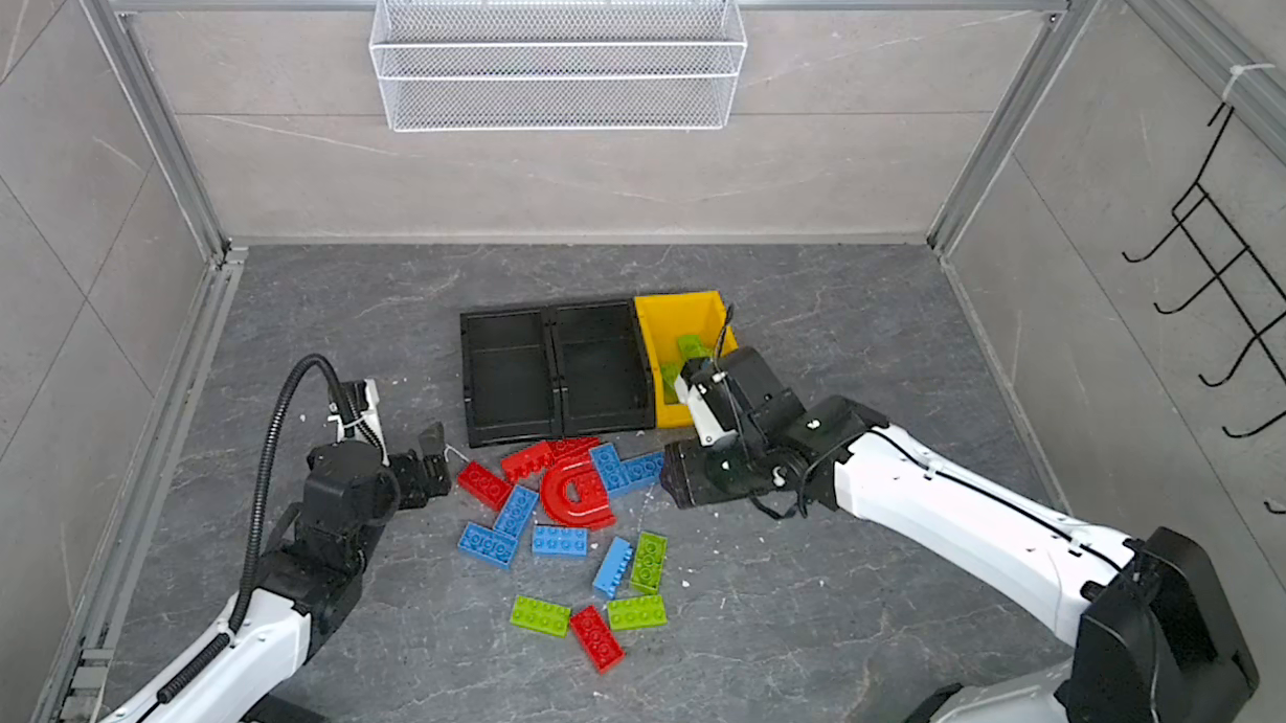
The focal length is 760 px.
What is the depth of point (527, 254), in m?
1.22
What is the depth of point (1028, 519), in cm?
49.0
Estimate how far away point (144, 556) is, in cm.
91.3
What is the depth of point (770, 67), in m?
1.03
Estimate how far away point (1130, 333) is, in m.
0.90
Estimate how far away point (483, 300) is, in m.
1.16
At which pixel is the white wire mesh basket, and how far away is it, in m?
(438, 69), 0.903 m
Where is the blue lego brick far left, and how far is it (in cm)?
(484, 542), 89.8 cm
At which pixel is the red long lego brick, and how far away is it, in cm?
(534, 461), 95.9 cm
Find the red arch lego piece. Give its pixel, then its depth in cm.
(576, 493), 94.6 cm
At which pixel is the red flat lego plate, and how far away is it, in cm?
(494, 491), 93.5 cm
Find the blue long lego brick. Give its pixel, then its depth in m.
(515, 514), 0.919 m
